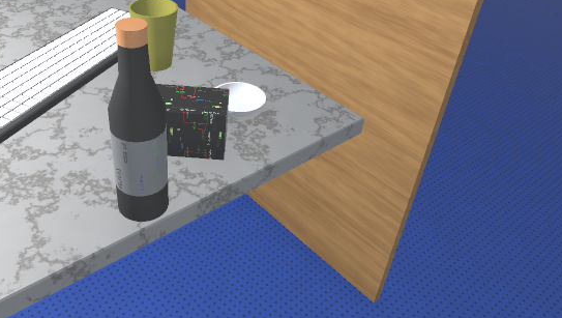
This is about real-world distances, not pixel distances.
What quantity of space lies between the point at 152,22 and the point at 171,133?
0.738 ft

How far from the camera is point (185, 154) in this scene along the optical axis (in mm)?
703

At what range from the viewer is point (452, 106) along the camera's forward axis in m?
2.060

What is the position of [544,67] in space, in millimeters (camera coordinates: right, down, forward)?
(1090, -381, 2373)

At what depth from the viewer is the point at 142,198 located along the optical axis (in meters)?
0.585

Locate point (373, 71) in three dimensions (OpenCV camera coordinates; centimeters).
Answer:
(17.4, -16.6, 105.2)

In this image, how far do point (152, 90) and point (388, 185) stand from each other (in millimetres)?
714

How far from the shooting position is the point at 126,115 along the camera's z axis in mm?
519

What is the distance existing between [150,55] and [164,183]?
330 mm

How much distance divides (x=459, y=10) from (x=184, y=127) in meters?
0.490

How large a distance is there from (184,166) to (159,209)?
9.6cm

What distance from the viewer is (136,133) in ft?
1.735

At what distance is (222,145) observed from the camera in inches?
27.34

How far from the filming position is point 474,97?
6.962 ft

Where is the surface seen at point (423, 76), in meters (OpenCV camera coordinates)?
(0.248, -0.145, 0.974)

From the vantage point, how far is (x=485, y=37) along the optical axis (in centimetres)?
256.0

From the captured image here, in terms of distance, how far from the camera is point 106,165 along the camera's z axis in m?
0.676

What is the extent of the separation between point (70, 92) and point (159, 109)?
0.325 meters
